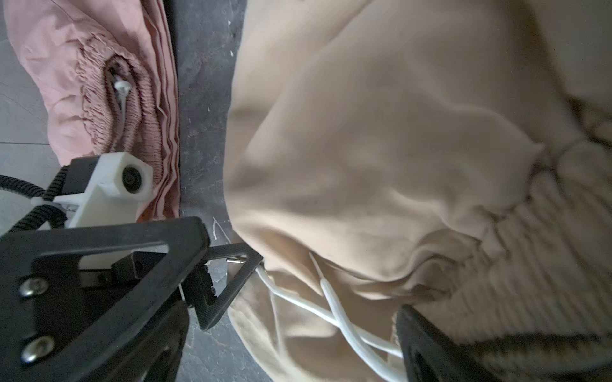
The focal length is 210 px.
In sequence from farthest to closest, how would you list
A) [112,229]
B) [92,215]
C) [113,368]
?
1. [92,215]
2. [112,229]
3. [113,368]

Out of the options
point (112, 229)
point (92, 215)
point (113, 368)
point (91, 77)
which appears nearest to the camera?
point (113, 368)

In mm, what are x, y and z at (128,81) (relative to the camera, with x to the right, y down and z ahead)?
(-175, -109, 227)

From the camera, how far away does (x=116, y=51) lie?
207 millimetres

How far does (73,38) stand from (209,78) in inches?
5.37

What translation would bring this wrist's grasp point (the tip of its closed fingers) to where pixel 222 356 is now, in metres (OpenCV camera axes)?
(-0.088, 0.144, 0.175)

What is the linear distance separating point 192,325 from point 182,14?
36.9 centimetres

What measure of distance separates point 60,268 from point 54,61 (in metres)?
0.256

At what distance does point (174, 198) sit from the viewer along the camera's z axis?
0.921ft

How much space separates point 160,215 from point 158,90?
140 millimetres

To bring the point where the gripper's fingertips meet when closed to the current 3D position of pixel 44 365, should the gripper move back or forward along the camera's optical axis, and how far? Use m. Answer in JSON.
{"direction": "back", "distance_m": 0.024}

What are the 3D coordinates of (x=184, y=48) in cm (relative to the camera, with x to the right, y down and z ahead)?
(-12.2, -14.8, 23.8)

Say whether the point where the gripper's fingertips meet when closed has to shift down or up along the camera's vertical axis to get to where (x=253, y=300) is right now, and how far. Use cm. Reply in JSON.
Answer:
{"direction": "down", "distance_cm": 4.0}

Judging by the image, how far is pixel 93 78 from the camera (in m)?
0.212

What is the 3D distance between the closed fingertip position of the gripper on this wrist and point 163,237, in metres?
0.064

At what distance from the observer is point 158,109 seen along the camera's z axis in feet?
0.837

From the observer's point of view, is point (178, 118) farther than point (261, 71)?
Yes

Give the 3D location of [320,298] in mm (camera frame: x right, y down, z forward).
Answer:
(18, 70, 148)

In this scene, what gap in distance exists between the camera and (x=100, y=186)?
0.501 feet

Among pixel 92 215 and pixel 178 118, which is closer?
pixel 92 215

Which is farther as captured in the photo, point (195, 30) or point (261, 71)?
point (195, 30)

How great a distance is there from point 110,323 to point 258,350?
0.139 meters

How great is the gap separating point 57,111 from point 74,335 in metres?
0.306

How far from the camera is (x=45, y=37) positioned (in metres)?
0.222

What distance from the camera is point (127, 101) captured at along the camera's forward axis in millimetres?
243

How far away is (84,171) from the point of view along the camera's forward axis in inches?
6.15

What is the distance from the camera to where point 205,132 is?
9.23 inches
